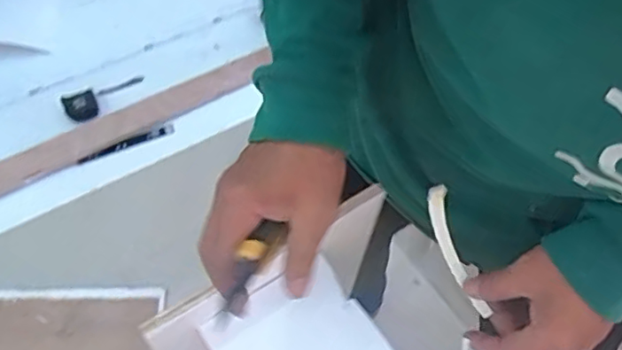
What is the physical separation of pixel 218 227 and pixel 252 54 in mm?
1204

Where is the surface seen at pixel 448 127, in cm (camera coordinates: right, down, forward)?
(10.9, -3.8, 46.0)

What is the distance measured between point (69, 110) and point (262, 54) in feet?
1.646

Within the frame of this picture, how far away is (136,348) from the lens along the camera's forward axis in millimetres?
1120

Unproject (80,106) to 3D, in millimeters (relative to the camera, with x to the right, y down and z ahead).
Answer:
(-565, -167, 1432)

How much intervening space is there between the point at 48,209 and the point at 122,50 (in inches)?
19.26

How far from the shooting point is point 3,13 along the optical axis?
1.521m

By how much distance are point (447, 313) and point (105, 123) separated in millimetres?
909

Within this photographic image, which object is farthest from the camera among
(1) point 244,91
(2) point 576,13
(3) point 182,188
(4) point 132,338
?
(1) point 244,91

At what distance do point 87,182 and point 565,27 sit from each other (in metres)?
1.253

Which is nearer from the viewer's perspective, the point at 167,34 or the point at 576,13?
the point at 576,13

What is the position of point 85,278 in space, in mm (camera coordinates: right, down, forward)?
(-471, 217, 1217)

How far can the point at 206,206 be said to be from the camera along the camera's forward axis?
1321 millimetres

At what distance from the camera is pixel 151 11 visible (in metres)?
1.621

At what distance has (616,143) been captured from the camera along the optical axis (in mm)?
295

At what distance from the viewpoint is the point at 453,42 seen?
1.185 ft

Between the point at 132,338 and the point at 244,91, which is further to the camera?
the point at 244,91

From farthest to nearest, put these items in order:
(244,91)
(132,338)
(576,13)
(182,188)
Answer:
(244,91)
(182,188)
(132,338)
(576,13)

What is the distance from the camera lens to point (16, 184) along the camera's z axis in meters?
1.329

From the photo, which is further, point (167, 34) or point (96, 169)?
point (167, 34)

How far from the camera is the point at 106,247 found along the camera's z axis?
1.258m

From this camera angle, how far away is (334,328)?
531 mm

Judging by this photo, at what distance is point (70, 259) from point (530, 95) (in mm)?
1139
